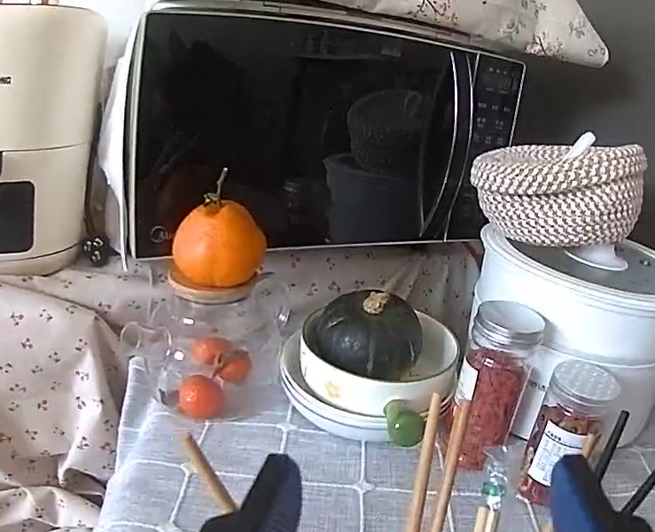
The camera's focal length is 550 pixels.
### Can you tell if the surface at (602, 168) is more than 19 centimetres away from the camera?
yes

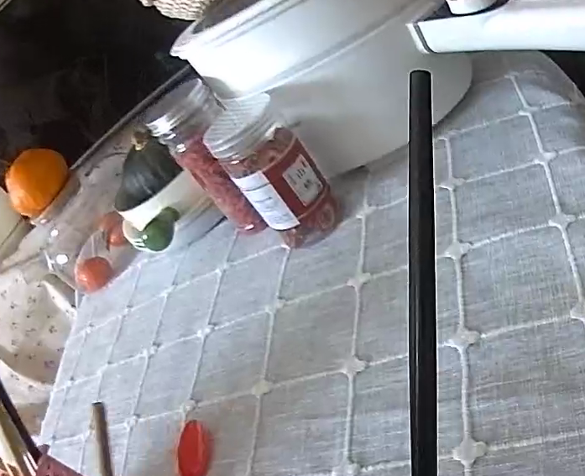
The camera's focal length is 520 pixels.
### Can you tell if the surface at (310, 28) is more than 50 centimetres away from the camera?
no

